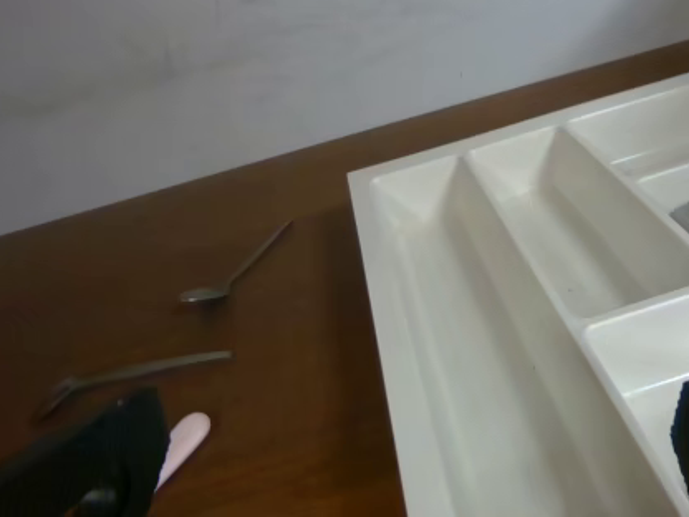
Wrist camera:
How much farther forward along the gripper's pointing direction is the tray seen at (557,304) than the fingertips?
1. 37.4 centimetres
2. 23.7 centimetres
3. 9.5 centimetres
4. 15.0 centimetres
4
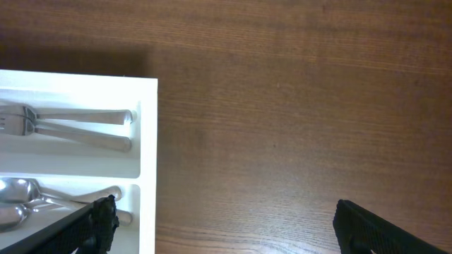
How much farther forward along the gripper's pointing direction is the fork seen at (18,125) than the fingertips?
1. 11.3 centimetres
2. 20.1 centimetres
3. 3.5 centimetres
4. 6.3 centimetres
2
